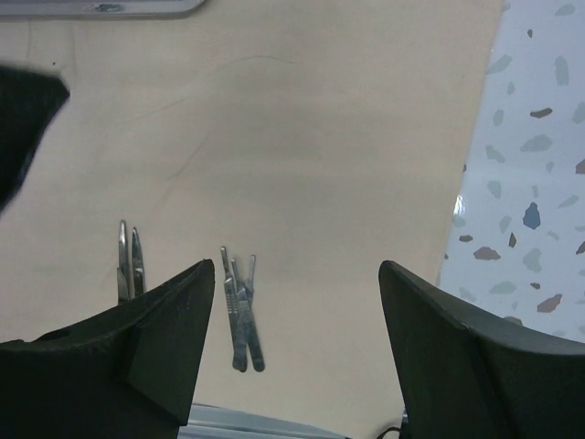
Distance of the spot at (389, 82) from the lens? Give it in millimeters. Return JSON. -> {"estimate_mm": 255}
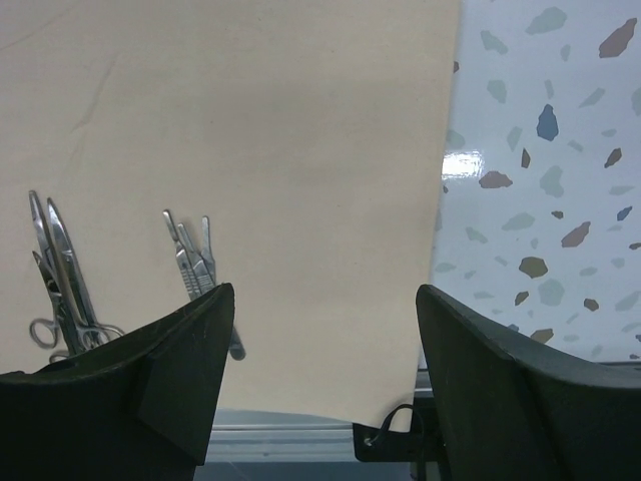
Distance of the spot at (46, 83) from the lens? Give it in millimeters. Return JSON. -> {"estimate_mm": 237}
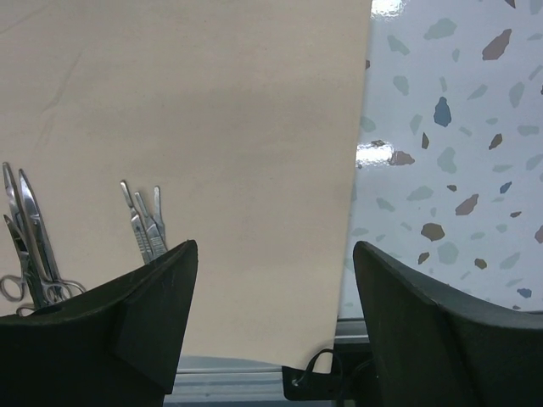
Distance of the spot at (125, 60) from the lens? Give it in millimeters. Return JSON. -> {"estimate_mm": 231}
